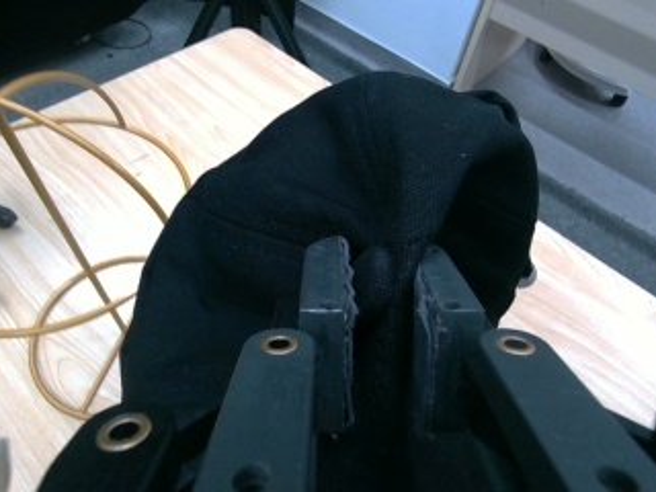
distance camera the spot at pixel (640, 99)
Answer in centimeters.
174.6 centimeters.
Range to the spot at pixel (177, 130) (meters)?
0.557 meters.
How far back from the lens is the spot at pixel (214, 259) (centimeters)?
15.4 centimeters.
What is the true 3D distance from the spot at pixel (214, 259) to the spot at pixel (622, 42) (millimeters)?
1412 millimeters.
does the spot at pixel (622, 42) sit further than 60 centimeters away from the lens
Yes.
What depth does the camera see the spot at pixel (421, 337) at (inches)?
3.4 inches.
